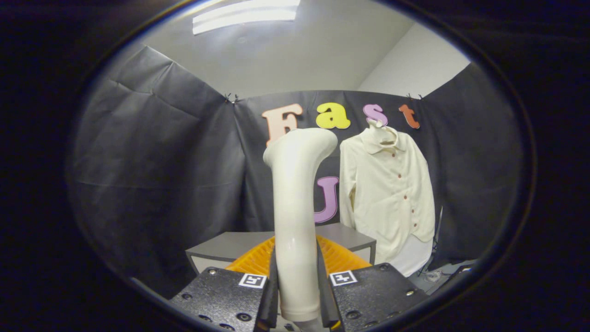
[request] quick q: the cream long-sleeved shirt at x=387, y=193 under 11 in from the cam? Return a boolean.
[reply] False
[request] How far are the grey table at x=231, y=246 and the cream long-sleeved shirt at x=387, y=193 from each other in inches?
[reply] Around 22.3 in.
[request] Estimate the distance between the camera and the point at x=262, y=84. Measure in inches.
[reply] Around 76.2 in.
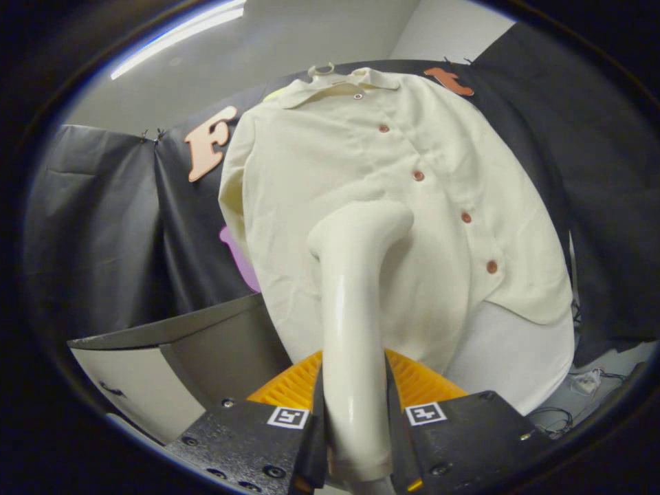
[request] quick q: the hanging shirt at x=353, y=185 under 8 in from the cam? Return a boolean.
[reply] False
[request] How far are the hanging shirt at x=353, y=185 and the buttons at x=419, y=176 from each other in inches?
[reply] Around 3.3 in.
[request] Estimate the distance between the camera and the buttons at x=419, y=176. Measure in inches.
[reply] Around 10.1 in.
